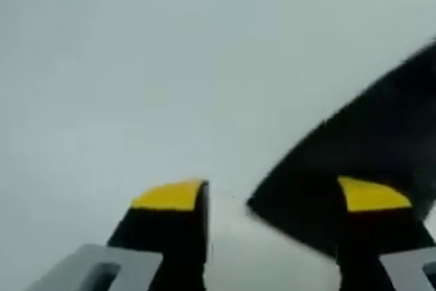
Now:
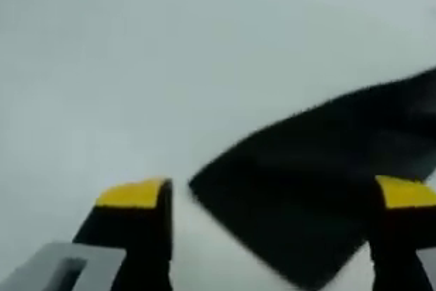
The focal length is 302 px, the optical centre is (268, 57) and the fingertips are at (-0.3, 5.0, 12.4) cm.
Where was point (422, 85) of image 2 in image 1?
out of view
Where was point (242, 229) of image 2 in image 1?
[300, 231]
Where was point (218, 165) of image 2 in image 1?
[273, 176]
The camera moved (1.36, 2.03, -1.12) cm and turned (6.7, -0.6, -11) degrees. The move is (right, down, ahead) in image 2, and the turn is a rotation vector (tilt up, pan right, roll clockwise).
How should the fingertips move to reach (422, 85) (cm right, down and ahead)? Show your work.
Match in image 1: out of view, so can't triangulate
Depth by eye ≈ 21.7 cm
Right of the camera ≈ 12.3 cm
Down from the camera ≈ 2.2 cm
From the fingertips = (right, down, depth) - fingertips = (12.3, 2.2, 21.7) - (-0.3, 5.0, 12.4) = (12.6, -2.8, 9.3) cm
Would the fingertips close on that exact spot? no
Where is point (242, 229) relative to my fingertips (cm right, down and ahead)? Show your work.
Match in image 1: (300, 231)
Lens distortion: too large to triangulate
Depth by eye ≈ 13.5 cm
Right of the camera ≈ -1.3 cm
Down from the camera ≈ 8.7 cm
From the fingertips = (right, down, depth) - fingertips = (-1.3, 8.7, 13.5) - (-0.3, 5.0, 12.4) = (-1.0, 3.7, 1.1) cm
Would the fingertips close on that exact spot? no
